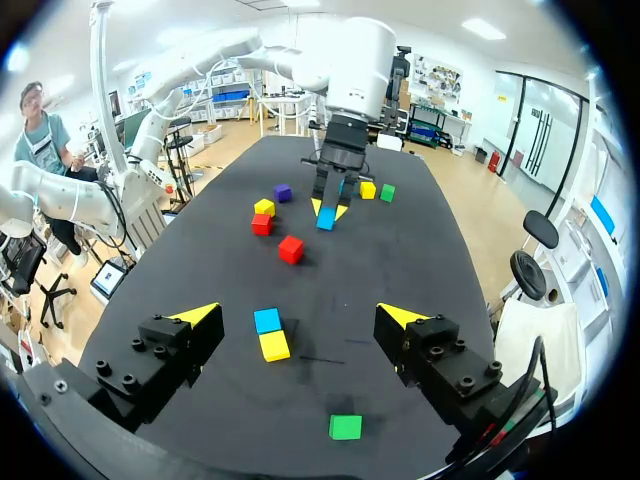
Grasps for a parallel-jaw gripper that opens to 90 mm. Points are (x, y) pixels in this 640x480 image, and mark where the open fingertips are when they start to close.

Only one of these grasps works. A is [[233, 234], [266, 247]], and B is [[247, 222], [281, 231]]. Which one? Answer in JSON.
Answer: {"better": "B", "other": "misses"}

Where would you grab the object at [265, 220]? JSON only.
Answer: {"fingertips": [[250, 226], [276, 229]]}

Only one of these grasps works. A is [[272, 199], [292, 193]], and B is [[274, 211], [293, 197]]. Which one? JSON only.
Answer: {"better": "A", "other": "slips"}

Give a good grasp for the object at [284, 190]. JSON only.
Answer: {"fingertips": [[271, 201], [293, 192]]}

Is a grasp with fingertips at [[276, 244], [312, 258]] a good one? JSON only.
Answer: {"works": true}

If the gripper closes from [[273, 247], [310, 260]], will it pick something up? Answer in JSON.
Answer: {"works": true}

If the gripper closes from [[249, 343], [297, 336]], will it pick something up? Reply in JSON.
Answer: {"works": true}

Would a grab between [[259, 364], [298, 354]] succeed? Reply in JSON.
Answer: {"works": true}

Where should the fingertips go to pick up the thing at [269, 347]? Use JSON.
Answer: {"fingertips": [[253, 342], [292, 333]]}

